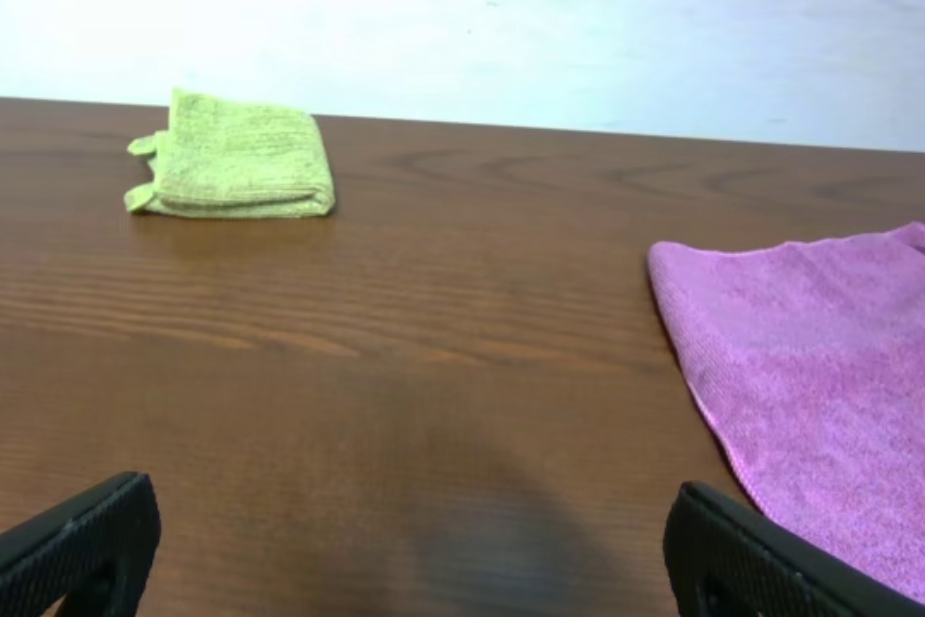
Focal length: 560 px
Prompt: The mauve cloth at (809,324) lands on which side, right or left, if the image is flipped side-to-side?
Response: Left.

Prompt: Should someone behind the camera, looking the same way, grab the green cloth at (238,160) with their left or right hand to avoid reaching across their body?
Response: Left.

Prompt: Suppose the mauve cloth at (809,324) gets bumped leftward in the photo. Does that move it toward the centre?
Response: Yes.

